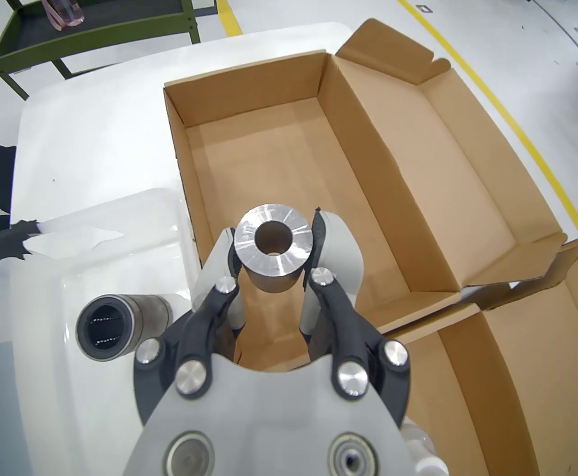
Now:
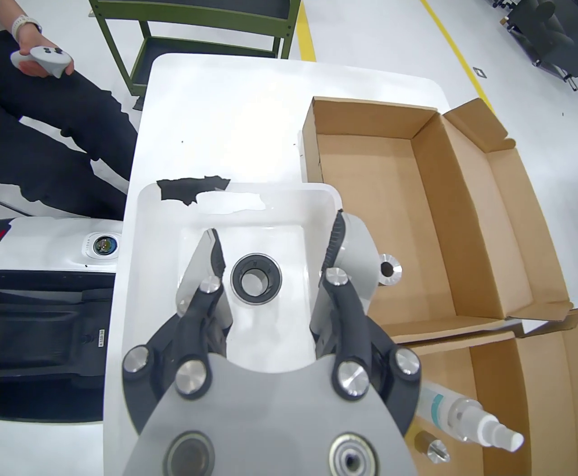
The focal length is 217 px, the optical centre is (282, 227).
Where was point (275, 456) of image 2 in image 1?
on the gripper
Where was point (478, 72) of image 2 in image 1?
[422, 9]
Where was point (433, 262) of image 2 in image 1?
[368, 234]
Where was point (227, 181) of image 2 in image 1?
[36, 221]
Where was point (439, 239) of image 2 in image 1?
[371, 205]
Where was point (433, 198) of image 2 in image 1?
[353, 157]
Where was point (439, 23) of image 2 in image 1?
out of view
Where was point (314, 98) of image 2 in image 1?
[165, 85]
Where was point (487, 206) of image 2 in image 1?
[417, 148]
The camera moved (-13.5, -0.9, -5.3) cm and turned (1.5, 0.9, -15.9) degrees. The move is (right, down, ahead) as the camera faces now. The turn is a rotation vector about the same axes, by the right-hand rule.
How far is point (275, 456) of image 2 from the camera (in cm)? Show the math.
Match in image 1: it moves with the camera, so can't triangulate
Depth ≈ 4.3 cm
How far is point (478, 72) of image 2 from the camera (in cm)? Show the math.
Match in image 1: (422, 9)
Lens distortion: too large to triangulate
Depth ≈ 154.6 cm
